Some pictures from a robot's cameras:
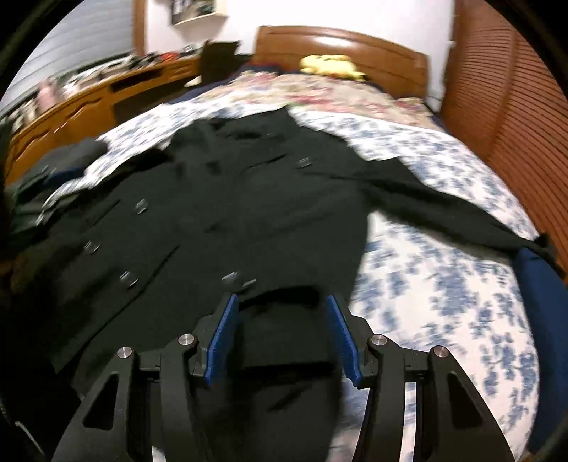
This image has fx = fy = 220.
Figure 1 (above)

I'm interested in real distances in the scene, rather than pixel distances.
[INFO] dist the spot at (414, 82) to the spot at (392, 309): 73 inches
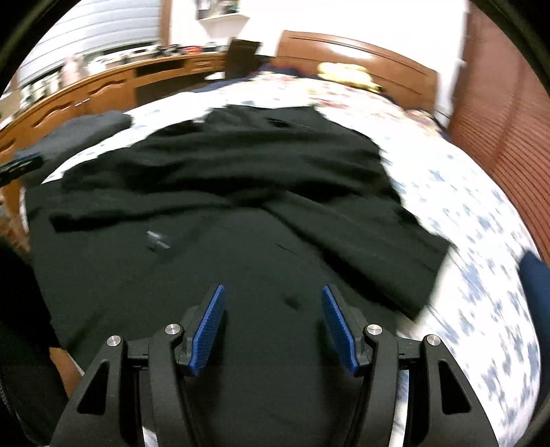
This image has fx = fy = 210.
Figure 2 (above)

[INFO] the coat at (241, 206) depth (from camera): 8 inches
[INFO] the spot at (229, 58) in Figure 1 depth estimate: 44 inches
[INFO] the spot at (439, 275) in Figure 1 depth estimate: 9 inches
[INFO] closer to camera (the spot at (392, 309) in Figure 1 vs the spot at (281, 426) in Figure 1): the spot at (281, 426) in Figure 1
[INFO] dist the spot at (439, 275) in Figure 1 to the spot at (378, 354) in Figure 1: 9 inches
